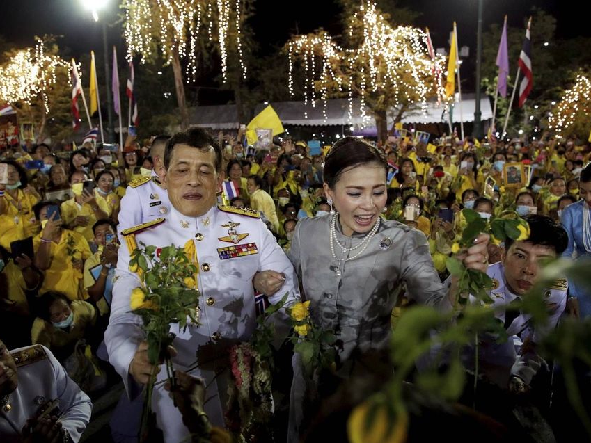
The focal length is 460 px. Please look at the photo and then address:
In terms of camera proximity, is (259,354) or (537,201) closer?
(259,354)

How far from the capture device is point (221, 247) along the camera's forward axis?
2447 millimetres

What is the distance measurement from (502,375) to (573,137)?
978 inches

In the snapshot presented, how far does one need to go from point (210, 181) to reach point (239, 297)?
635mm

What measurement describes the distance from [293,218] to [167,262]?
5.65 meters

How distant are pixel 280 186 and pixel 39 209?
5.36 metres

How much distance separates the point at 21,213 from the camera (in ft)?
20.1

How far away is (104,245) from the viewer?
556 centimetres

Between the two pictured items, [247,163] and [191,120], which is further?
[191,120]

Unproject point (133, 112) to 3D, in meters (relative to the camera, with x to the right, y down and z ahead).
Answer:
(-5.72, -3.85, 16.17)

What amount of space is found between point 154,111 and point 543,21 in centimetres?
3154

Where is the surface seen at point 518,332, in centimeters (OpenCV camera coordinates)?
(132, 66, 277)

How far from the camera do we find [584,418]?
0.80m

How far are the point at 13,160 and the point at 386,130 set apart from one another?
22771 millimetres

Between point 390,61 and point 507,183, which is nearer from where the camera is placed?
point 507,183

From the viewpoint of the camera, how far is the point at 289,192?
32.8 feet

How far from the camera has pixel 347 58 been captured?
2442cm

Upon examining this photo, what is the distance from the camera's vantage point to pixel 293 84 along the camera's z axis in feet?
103

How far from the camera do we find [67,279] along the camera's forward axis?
5.30m

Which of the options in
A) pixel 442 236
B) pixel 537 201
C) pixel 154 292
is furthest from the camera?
pixel 537 201

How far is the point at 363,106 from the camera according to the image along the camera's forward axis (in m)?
26.0

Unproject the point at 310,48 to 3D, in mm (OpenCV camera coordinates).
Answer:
(790, -9040, 24186)

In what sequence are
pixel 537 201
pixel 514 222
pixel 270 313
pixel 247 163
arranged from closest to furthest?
pixel 514 222 < pixel 270 313 < pixel 537 201 < pixel 247 163
